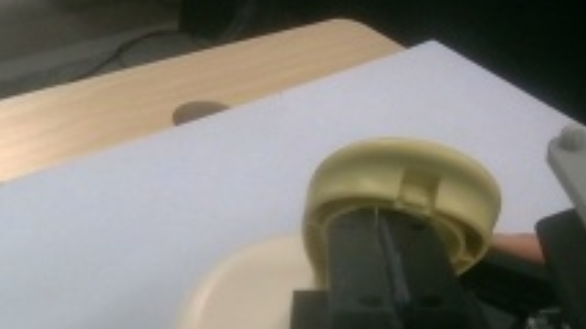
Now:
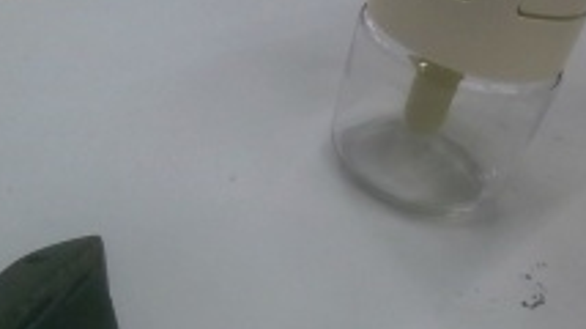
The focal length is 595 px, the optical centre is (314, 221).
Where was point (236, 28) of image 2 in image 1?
[48, 292]
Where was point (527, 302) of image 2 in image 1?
out of view
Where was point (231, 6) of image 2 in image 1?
[48, 245]
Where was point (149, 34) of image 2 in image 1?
out of view
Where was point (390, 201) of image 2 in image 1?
out of view
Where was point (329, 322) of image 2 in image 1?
out of view
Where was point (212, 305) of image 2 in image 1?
out of view
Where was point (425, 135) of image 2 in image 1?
out of view
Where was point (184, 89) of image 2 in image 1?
out of view
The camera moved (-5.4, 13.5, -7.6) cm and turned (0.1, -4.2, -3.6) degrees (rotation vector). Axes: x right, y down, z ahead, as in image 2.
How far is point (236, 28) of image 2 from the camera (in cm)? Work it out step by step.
In image 1: (48, 292)
Lens distortion: small
Corrected for the turn = (48, 292) rotated by (-0.1, 4.2, 3.6) degrees = (95, 276)
Disparity in y = 276 − 28 = 248 px
Pixels from centre = 276 − 221 = 55 px
Depth = (focal length × move down − pixels from centre × move ahead) / disparity = (595 × 13.5 − 55 × (-7.6)) / 248 = (8032.5 − (-418)) / 248 = 8450.5 / 248 = 34.1 cm
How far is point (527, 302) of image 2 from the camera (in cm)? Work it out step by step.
In image 1: out of view, so can't triangulate
Estimated depth ≈ 22.8 cm
